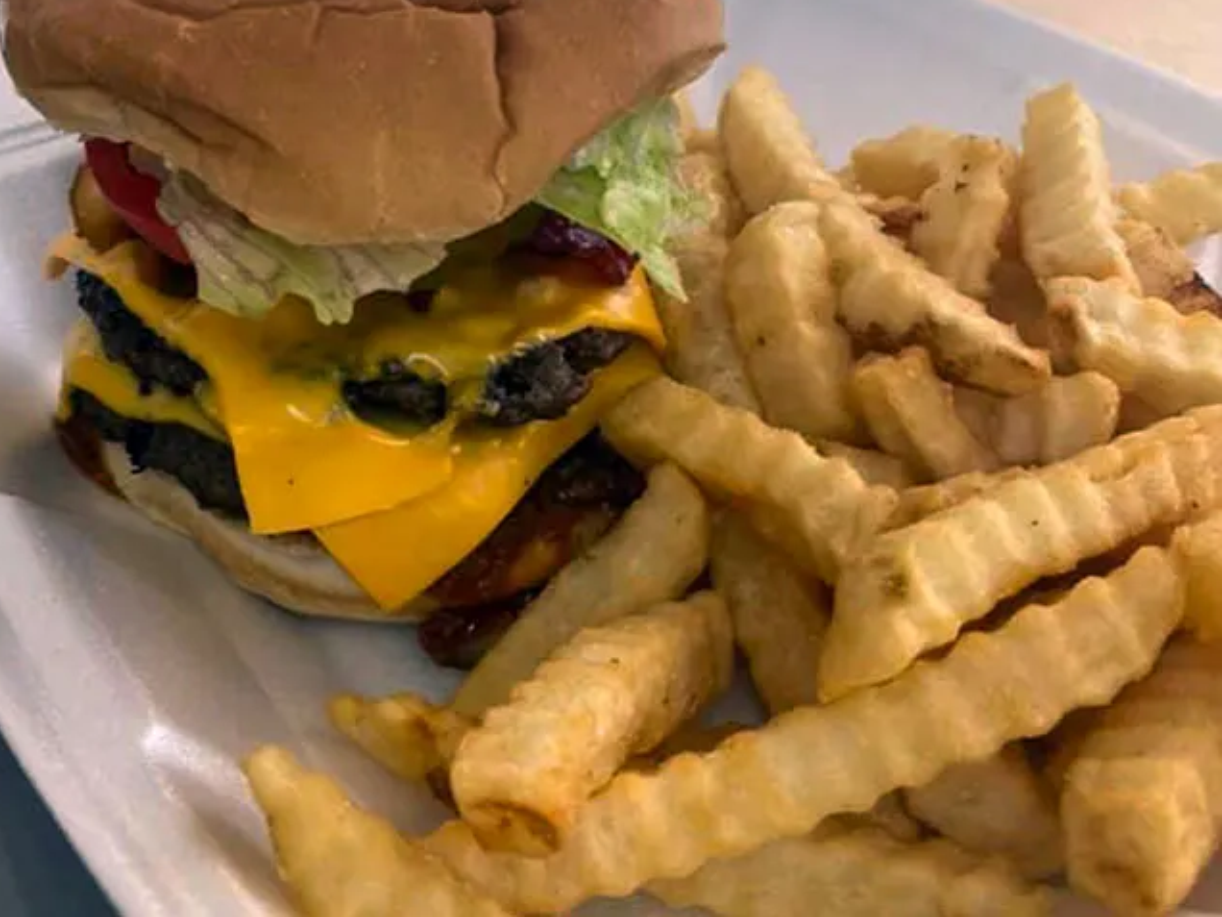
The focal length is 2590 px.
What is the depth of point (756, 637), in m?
0.392
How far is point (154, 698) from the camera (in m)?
0.395
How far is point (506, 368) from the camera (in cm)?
41.4
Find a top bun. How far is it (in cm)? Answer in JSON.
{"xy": [356, 25], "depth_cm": 38.7}
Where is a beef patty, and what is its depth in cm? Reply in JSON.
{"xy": [471, 579], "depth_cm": 42.1}
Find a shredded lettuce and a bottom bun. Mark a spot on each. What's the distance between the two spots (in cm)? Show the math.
Shredded lettuce: at (350, 273), depth: about 40.0 cm
Bottom bun: at (248, 552), depth: about 42.8 cm
Difference in the image plane: about 4.9 cm
Depth difference = 42.8 - 40.0 = 2.8 cm
Straight-line distance = sqrt(difference in the image plane^2 + depth difference^2) = sqrt(4.9^2 + 2.8^2) = 5.6 cm
